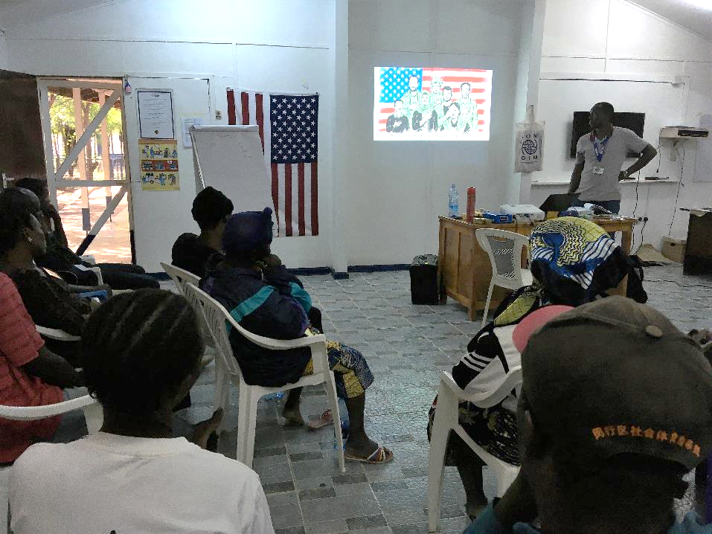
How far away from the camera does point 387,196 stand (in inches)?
249

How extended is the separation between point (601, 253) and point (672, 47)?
618 centimetres

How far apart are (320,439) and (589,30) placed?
19.6 feet

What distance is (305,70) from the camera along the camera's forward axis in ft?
19.2

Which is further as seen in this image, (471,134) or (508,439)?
(471,134)

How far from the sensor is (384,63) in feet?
19.6

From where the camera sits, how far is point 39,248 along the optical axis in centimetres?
230

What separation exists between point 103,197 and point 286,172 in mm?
6915

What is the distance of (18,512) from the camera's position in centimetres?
89

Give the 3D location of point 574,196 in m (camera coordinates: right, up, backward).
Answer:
(2.08, 0.67, -5.29)

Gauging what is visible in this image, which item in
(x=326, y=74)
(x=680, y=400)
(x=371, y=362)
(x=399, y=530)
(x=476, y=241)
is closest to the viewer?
(x=680, y=400)

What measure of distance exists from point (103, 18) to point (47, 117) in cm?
109

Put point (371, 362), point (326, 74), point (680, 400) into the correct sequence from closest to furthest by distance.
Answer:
point (680, 400)
point (371, 362)
point (326, 74)

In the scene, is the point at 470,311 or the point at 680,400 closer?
the point at 680,400

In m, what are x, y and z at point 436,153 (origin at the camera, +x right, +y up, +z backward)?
(0.91, 1.29, -6.31)

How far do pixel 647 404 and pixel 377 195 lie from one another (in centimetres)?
580

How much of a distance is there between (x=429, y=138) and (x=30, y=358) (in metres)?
5.12

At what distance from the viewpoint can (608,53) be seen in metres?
6.53

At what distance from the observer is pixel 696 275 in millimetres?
6199

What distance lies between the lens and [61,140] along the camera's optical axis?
574 centimetres

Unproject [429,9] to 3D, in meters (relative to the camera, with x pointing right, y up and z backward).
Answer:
(0.79, 2.78, -5.98)

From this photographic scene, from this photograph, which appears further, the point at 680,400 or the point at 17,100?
the point at 17,100

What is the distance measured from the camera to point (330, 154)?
6.03 meters
